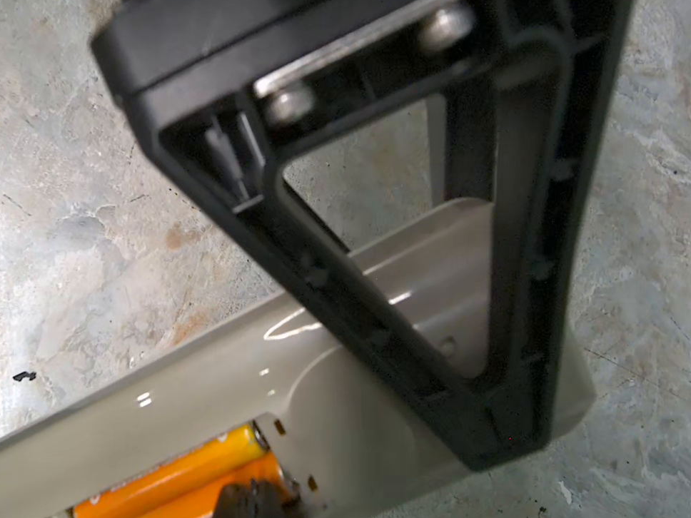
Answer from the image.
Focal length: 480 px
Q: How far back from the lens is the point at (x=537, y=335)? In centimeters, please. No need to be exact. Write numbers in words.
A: nine centimetres
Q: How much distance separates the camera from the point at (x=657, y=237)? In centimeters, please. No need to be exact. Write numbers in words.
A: thirty-three centimetres
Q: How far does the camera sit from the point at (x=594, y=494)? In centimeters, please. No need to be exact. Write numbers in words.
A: twenty-nine centimetres
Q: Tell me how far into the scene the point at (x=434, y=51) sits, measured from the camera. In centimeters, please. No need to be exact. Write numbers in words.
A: six centimetres
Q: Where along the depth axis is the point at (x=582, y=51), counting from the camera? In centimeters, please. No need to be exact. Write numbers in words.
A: seven centimetres
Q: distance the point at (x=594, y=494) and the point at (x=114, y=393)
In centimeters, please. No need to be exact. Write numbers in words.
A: twenty-eight centimetres
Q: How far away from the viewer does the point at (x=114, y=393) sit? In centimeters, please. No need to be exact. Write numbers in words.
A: nine centimetres
